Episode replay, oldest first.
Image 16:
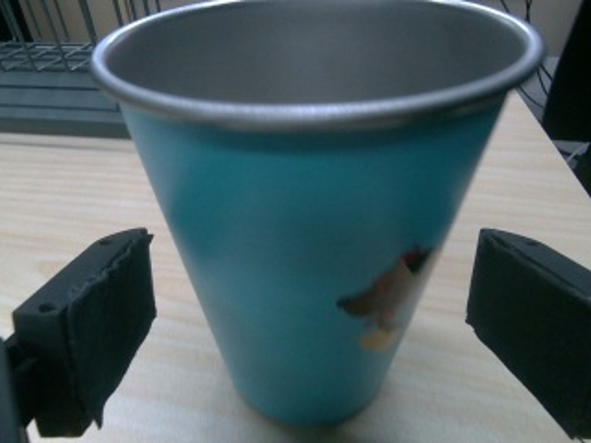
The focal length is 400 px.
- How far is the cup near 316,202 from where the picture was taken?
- 6.7 cm
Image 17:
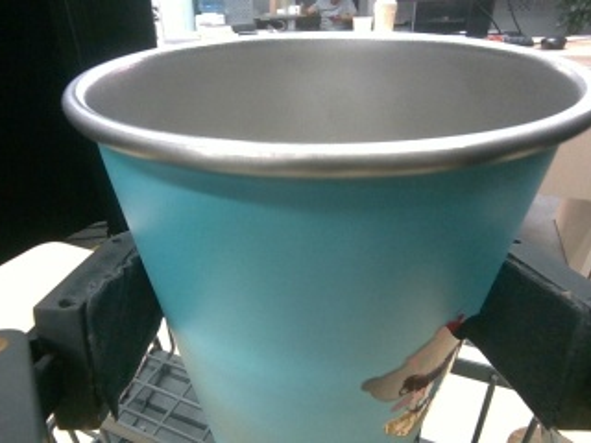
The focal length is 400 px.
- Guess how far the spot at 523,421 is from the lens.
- 28.0 cm
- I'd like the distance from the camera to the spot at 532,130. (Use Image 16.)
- 29.8 cm
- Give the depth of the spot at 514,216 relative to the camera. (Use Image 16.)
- 22.2 cm
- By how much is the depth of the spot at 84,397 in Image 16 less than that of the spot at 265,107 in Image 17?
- 5.3 cm
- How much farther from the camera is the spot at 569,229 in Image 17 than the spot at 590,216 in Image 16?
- 132.5 cm
